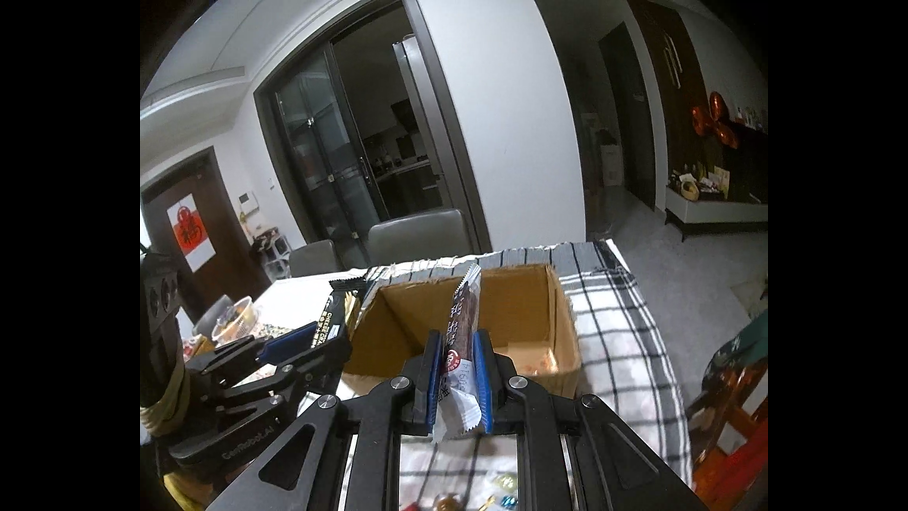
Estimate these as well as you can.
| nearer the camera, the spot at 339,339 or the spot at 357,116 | The spot at 339,339. |
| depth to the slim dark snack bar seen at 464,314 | 0.13 meters. |
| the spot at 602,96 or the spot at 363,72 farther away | The spot at 363,72. |
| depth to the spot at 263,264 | 1.82 meters. |
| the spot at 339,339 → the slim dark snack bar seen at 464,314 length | 0.08 meters. |
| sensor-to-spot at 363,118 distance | 3.03 meters. |
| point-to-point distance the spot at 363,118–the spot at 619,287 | 3.99 meters. |
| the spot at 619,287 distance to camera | 0.40 meters. |
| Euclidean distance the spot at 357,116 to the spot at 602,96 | 3.62 meters. |
